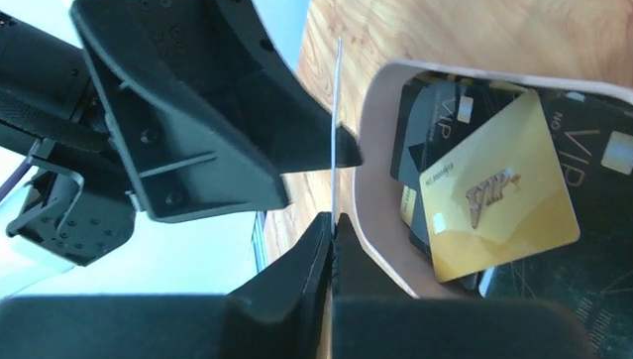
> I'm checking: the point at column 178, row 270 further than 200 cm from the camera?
No
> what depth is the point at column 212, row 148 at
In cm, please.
16.9 cm
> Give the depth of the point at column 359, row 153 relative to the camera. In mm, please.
171 mm
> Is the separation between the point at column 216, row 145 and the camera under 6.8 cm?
No
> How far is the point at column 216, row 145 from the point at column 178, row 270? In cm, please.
80.0 cm
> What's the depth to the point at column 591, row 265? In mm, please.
126 mm
